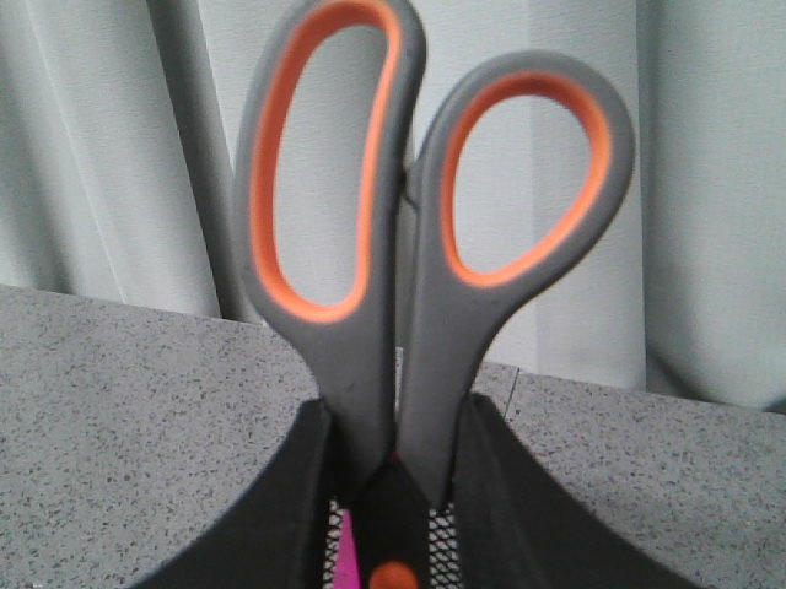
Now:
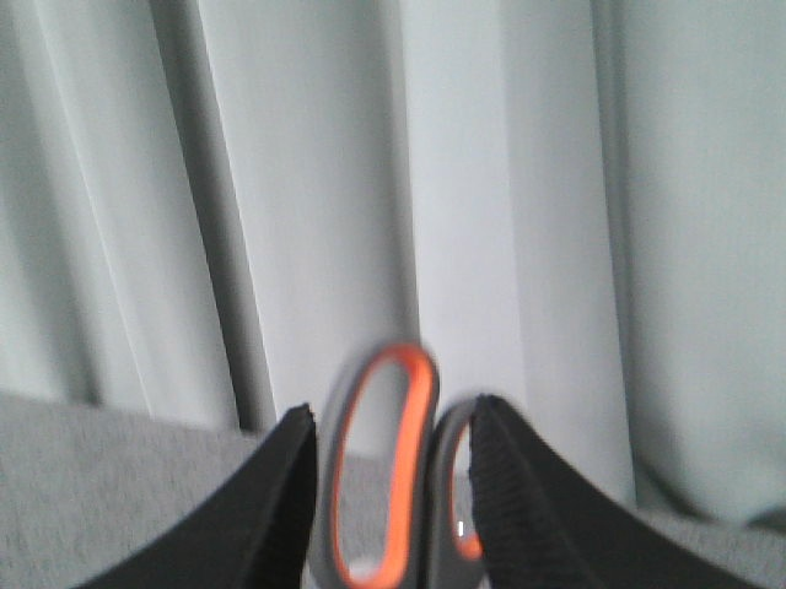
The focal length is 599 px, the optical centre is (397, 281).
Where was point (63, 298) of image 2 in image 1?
[23, 174]
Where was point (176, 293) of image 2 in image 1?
[144, 159]
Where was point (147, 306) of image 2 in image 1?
[113, 173]
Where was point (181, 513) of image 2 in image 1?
[153, 391]
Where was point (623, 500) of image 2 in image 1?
[631, 384]
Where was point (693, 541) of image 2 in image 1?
[709, 421]
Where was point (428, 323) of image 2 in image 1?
hidden
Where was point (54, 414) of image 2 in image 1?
[19, 298]
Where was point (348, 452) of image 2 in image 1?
hidden
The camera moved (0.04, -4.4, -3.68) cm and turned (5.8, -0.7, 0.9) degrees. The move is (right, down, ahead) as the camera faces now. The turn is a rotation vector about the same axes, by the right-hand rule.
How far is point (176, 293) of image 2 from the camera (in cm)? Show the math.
Same point in image 1: (144, 159)
Lens distortion: small
Without the rotation = (144, 159) rotated by (-5.8, 0.7, -0.9) degrees = (155, 225)
Disparity in y = 225 - 293 = -68 px
Pixels from centre = 225 - 281 = -56 px
Depth = (focal length * move down - pixels from centre * move ahead) / disparity = (599 * (-4.4) - (-56) * (-3.68)) / (-68) = (-2635.6 - 206.08) / (-68) = -2841.68 / (-68) = 41.8 cm
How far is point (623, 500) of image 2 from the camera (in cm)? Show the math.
Same point in image 1: (631, 384)
Lens distortion: small
Without the rotation = (631, 384) rotated by (-5.8, 0.7, -0.9) degrees = (647, 445)
Disparity in y = 445 - 500 = -55 px
Pixels from centre = 445 - 281 = 164 px
Depth = (focal length * move down - pixels from centre * move ahead) / disparity = (599 * (-4.4) - 164 * (-3.68)) / (-55) = (-2635.6 - (-603.52)) / (-55) = -2032.08 / (-55) = 36.9 cm
